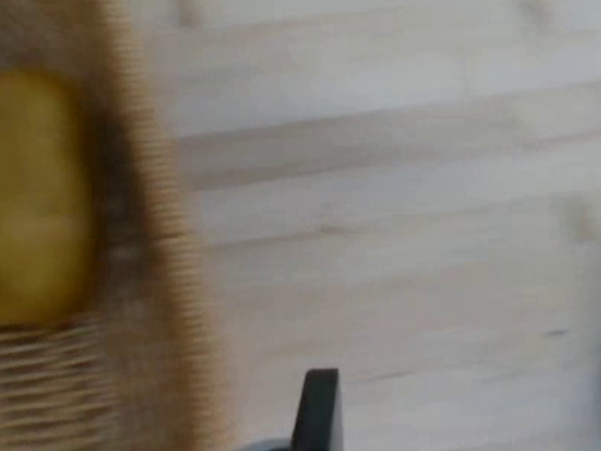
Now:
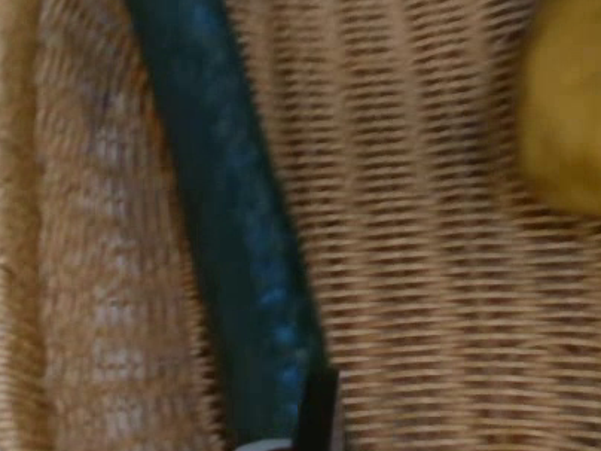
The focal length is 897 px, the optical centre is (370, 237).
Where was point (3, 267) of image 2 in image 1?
out of view
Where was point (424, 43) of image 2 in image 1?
out of view
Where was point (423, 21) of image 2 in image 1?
out of view
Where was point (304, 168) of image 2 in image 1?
out of view
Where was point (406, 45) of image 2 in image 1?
out of view
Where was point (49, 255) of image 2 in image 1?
out of view
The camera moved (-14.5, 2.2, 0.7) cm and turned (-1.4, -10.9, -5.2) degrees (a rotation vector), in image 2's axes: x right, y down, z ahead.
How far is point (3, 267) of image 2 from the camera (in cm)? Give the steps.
In image 1: out of view, so can't triangulate
Depth ≈ 28.9 cm
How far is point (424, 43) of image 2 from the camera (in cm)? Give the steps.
In image 1: out of view, so can't triangulate
Depth ≈ 36.6 cm
